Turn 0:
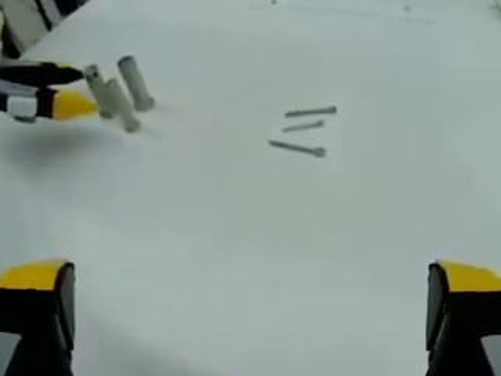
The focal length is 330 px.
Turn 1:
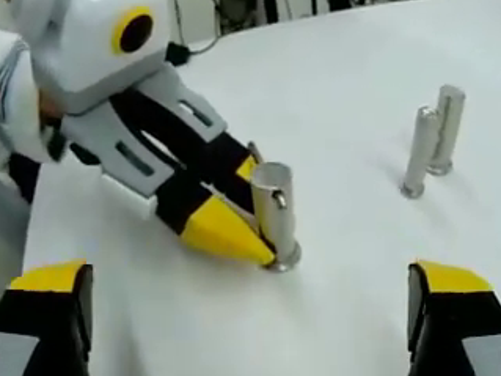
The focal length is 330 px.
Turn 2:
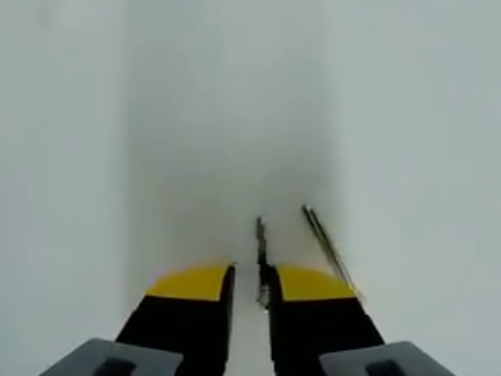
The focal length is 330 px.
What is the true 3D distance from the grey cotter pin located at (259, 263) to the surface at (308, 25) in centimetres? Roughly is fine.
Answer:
10 cm.
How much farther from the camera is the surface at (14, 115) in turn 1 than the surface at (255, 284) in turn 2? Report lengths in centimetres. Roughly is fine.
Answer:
4 cm.
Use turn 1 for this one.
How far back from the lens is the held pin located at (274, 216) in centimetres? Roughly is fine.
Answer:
16 cm.
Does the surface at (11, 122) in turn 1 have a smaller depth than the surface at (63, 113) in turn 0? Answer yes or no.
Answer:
Yes.
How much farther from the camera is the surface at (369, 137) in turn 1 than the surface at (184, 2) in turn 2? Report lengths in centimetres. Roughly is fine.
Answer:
14 cm.
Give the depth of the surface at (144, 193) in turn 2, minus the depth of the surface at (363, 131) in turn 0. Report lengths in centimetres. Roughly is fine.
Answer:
-17 cm.
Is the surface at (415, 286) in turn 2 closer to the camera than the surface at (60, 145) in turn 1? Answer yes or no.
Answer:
Yes.
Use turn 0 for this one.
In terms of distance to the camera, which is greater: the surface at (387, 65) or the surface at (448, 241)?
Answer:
The surface at (387, 65).
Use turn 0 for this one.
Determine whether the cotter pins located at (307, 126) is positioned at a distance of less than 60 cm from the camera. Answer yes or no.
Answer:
Yes.
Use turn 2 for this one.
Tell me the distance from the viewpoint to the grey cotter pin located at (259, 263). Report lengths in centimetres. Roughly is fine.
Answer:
13 cm.
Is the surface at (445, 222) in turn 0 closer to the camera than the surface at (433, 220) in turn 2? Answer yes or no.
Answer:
No.
